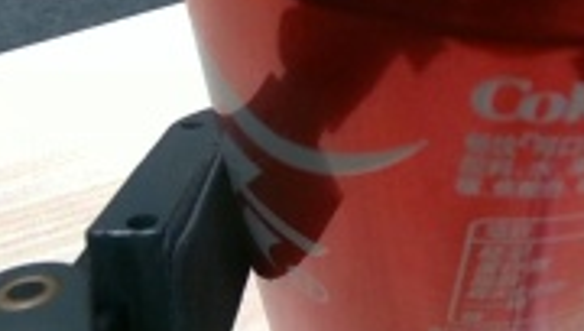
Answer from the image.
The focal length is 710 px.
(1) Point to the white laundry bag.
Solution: I don't see any white laundry bag in this image.
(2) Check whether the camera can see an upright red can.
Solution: Yep
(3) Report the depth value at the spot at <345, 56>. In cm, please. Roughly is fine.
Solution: 5 cm
